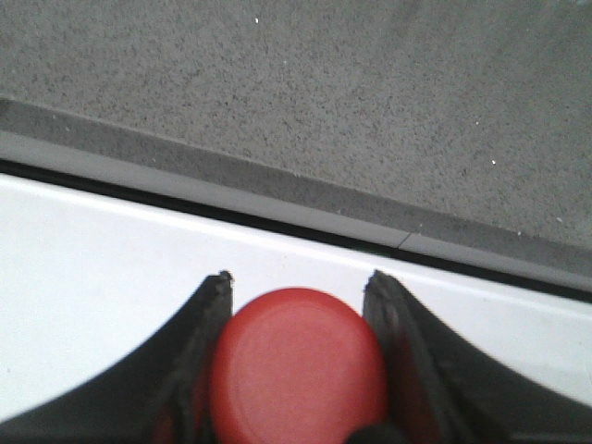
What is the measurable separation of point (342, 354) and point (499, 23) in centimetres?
75.9

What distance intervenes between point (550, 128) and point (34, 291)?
579 mm

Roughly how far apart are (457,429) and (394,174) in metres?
0.36

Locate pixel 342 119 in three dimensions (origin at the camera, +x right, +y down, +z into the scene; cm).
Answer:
(4.5, -8.0, 44.5)

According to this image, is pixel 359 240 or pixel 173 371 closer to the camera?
pixel 173 371

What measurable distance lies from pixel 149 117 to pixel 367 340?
31.3 cm

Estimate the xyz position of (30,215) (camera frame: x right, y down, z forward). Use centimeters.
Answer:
(-22.6, 1.2, 38.9)

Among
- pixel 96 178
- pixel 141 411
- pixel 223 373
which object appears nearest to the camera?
pixel 141 411

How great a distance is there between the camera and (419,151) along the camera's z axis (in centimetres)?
45.2

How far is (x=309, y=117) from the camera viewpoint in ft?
1.42

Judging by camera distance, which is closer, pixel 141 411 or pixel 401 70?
pixel 141 411

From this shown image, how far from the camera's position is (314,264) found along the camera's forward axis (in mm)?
449

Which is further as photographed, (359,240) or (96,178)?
(359,240)

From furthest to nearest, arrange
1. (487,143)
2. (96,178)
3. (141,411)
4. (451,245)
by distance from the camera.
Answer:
(487,143) → (451,245) → (96,178) → (141,411)

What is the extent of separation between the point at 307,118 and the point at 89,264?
230 millimetres

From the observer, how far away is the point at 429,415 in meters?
0.08

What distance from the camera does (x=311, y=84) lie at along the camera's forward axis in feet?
1.52

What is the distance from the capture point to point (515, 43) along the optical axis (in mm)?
689

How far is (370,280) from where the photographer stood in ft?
0.40

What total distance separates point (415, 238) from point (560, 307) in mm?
198

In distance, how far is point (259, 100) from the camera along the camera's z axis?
42.3cm

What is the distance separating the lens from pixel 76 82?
0.36m

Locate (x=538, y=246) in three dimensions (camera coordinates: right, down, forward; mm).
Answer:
(233, 43, 440)
